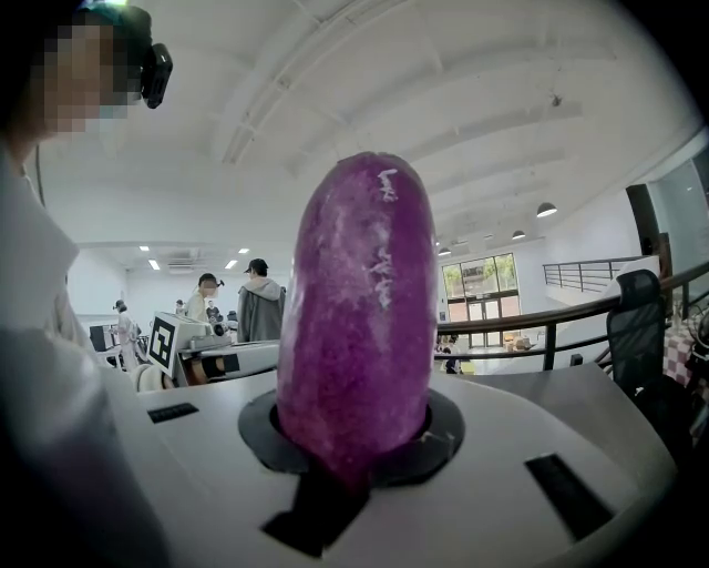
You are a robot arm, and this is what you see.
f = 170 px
<question>depth of the spot at pixel column 444, row 165</question>
<answer>9.7 feet</answer>
<question>Need depth of the spot at pixel column 382, row 176 from the camera.</question>
<answer>0.2 feet</answer>
<question>The spot at pixel column 290, row 168: less than 20 feet from camera?</question>
<answer>Yes</answer>
<question>Is the separation between the spot at pixel column 438, row 163 and the camera under 4 feet?</question>
<answer>No</answer>
<question>How far away does the spot at pixel column 232, row 140 sit from the point where this was shot?</question>
<answer>5.2 feet</answer>
